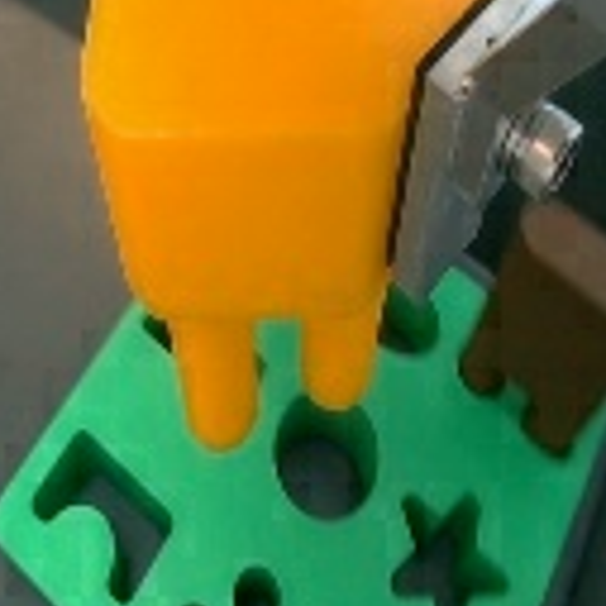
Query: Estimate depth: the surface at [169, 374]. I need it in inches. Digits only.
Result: 15.1
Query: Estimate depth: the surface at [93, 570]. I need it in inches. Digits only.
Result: 13.6
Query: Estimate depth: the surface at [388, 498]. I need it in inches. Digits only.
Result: 14.6
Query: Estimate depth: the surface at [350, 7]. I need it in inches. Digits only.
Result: 4.6
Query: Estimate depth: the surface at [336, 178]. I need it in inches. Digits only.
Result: 4.5
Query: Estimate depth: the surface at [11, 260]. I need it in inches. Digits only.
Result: 17.9
